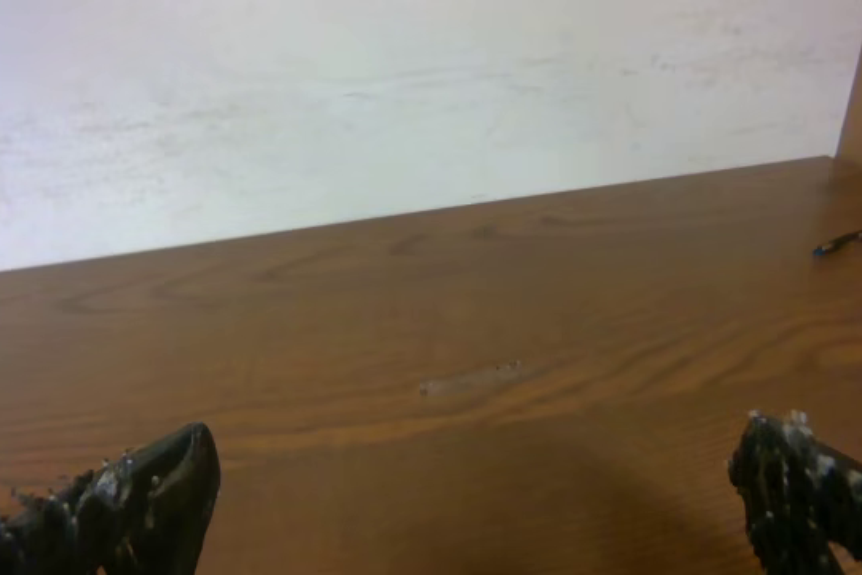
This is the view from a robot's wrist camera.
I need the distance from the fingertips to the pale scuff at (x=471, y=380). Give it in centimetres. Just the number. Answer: 26.6
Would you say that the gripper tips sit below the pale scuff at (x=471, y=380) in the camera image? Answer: yes
